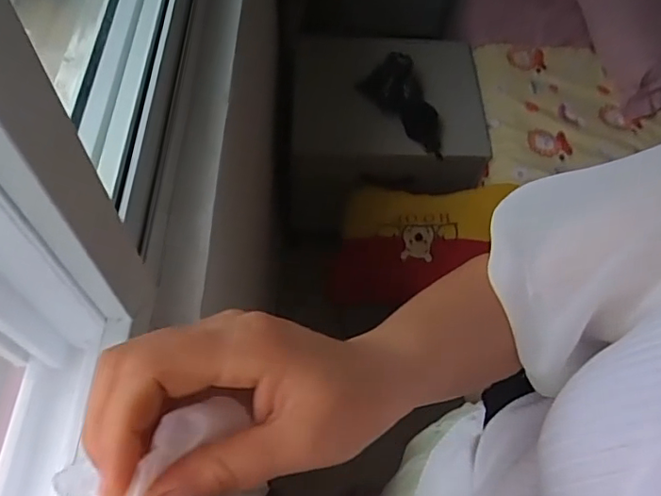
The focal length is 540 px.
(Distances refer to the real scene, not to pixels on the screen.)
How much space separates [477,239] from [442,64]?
1.621ft

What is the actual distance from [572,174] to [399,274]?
83.4cm

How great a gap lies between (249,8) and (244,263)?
73.0cm

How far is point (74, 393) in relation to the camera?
1.445 ft

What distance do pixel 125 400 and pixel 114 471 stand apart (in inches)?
0.86

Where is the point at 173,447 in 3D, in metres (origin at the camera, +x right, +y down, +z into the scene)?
(-0.056, 0.070, 0.189)

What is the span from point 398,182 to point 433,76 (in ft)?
0.872

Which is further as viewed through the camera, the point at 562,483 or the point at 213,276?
the point at 213,276

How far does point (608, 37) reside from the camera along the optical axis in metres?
1.497

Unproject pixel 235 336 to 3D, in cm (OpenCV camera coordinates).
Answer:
(-3.4, 3.1, 19.1)

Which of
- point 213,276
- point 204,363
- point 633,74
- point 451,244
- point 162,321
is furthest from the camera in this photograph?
point 633,74

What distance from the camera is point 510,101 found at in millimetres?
1318

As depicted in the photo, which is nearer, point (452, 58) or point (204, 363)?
point (204, 363)

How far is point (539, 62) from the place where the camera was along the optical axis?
1.411 metres

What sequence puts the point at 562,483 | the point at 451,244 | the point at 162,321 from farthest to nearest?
1. the point at 451,244
2. the point at 162,321
3. the point at 562,483

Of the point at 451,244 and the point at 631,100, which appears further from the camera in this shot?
the point at 631,100

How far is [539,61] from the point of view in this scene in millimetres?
1412

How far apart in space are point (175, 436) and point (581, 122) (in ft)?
4.275

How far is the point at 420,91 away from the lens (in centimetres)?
125.5

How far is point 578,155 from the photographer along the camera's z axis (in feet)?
4.118

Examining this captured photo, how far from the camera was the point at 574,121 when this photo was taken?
1.270m

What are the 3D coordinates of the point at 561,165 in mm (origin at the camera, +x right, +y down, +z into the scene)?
(538, -192, 1249)

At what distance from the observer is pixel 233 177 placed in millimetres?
1258
